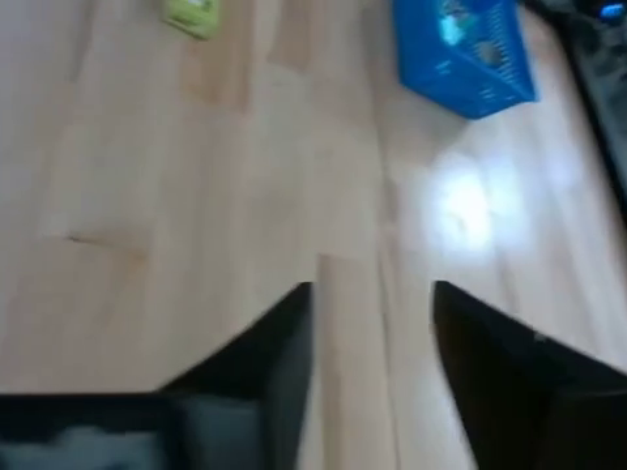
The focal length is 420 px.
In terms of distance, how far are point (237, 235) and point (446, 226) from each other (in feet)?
0.533

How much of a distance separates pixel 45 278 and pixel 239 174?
0.104 metres

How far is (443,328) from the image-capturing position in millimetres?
96

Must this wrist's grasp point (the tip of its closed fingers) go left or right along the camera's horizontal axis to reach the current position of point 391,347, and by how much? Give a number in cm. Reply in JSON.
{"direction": "right", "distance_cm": 2.8}

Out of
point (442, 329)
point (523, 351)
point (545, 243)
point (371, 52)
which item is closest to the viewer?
point (523, 351)

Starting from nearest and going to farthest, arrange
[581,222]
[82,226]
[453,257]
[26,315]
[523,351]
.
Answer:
[523,351], [26,315], [82,226], [453,257], [581,222]

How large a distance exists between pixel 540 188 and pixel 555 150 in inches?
3.09

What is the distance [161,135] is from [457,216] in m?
0.216

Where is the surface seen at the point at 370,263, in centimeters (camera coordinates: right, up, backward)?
(3.6, -1.7, -26.1)

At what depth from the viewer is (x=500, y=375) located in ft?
0.227

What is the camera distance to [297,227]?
0.244 m

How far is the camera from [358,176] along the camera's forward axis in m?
0.283

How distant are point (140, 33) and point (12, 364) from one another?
17.7 centimetres

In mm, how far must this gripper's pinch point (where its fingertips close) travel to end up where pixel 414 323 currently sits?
164

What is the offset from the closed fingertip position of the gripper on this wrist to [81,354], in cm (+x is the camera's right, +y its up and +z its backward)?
(-10.9, -2.9, -6.5)

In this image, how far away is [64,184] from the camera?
0.192 metres

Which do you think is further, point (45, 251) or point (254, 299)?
point (254, 299)

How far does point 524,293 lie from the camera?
0.328 m

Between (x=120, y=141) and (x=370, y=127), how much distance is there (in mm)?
168

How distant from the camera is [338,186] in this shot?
0.890 ft

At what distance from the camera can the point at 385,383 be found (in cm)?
23.6

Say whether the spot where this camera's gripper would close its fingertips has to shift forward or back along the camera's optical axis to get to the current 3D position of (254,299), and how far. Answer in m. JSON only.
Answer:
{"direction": "forward", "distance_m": 0.108}

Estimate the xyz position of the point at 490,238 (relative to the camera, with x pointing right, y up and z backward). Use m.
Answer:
(0.142, -0.003, -0.331)

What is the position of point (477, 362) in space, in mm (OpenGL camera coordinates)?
(31, -24, -78)

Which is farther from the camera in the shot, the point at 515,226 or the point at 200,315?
the point at 515,226

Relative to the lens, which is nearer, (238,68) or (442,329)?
(442,329)

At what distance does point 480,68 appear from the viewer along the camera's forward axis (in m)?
0.312
